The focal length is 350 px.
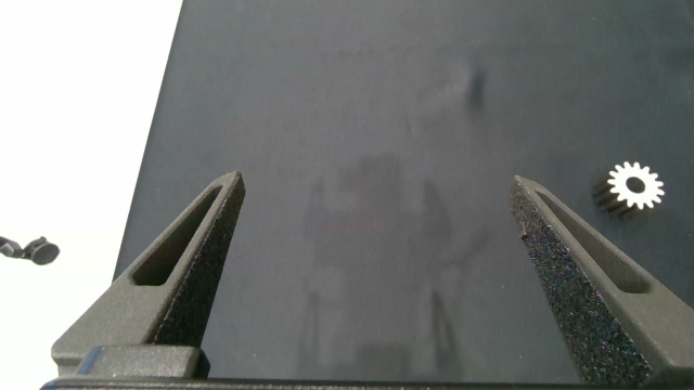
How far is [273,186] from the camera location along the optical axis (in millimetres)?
348

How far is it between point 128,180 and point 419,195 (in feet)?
0.976

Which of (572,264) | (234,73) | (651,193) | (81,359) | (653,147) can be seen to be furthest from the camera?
(234,73)

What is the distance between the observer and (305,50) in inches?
16.08

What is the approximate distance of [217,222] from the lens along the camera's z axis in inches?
3.88

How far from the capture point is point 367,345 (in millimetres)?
289

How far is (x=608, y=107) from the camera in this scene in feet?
1.143

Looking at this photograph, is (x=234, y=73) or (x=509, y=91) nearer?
(x=509, y=91)

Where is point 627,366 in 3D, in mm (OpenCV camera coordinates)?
(57, 35, 71)

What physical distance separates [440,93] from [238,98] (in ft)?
0.725

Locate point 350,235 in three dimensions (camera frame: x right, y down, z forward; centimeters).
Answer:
(0.4, 3.8, 32.4)

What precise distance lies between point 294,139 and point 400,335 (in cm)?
21.4

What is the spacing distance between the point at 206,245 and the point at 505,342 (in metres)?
0.272

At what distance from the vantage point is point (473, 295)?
29.6cm

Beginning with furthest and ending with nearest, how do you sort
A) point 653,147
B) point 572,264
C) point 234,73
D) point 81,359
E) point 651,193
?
point 234,73
point 653,147
point 651,193
point 572,264
point 81,359

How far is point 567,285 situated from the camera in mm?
90

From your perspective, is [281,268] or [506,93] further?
[506,93]

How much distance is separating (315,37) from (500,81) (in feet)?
0.706

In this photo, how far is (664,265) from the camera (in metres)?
0.290

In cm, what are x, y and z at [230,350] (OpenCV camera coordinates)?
(-9.9, 13.2, 29.7)

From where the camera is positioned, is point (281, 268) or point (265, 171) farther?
point (265, 171)

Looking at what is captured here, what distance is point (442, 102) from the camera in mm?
367

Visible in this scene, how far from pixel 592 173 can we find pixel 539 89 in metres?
0.102
